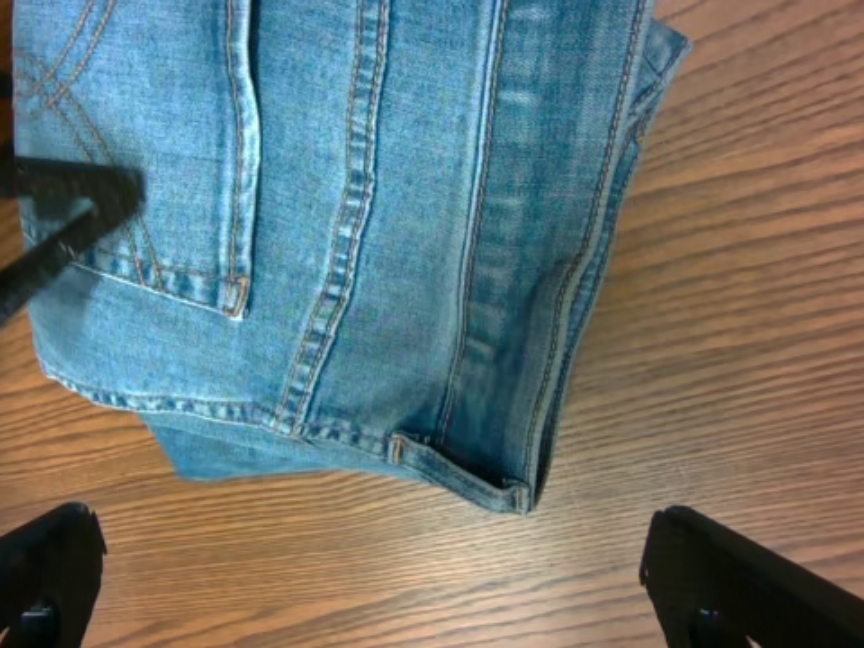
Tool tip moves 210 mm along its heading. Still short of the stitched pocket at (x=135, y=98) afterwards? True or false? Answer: false
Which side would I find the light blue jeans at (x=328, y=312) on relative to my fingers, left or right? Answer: Left, no doubt.
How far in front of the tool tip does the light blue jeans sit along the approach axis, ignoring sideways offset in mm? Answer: About 133 mm, forward only.
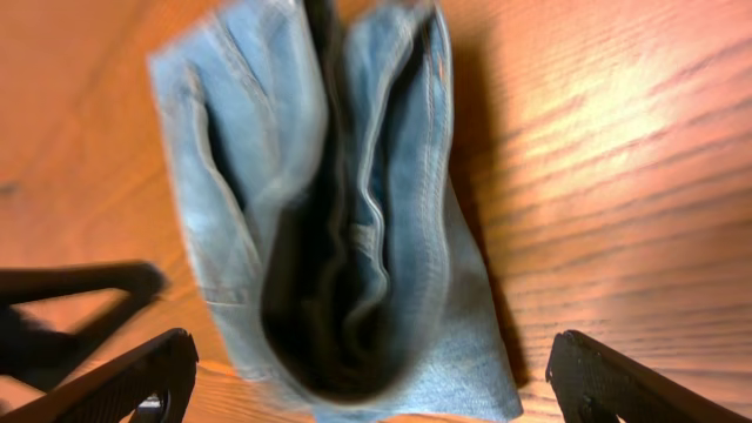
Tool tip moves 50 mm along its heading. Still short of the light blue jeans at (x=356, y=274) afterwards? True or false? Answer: true
